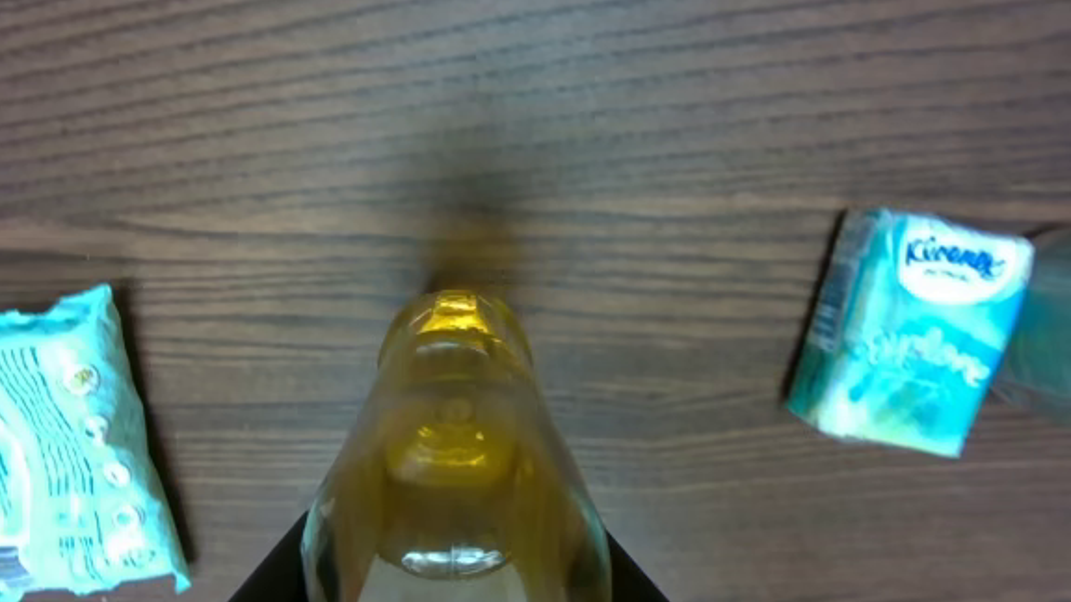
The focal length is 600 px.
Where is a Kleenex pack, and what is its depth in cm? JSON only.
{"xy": [925, 287], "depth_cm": 19.0}
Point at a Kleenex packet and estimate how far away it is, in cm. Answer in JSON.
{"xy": [15, 383], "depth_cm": 20.2}
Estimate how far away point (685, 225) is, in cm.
21.2
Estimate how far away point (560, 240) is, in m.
0.21
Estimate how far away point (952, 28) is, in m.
0.20
